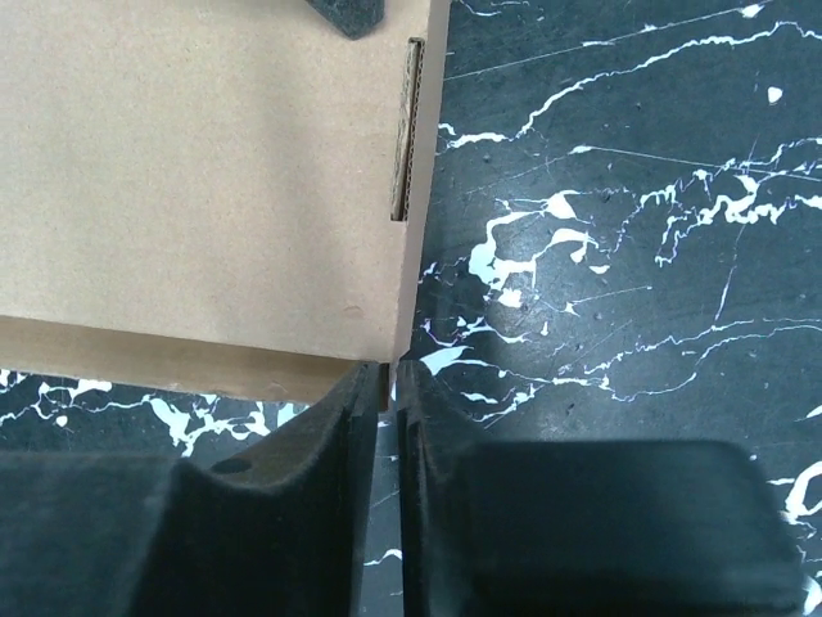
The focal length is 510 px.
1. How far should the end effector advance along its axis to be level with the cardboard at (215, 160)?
1.7in in the pointing direction.
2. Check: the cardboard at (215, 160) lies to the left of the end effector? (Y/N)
Y
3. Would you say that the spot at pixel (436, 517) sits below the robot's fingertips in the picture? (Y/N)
Y.
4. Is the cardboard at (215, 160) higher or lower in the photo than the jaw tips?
The cardboard at (215, 160) is higher in the photo.
